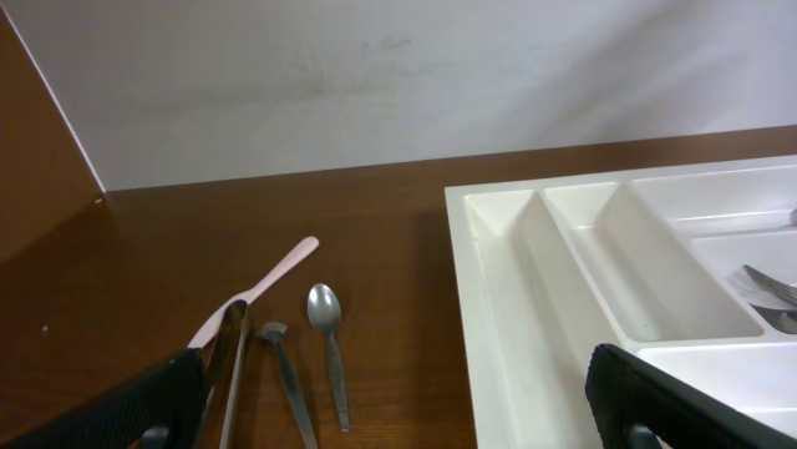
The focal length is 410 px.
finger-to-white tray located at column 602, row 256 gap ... 34.1cm.
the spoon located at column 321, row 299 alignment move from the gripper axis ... Left 6.4cm / down 12.9cm.
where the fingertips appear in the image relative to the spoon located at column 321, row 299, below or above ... Below.
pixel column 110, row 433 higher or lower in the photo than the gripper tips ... Lower.
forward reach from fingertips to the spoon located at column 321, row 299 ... 20.1cm.
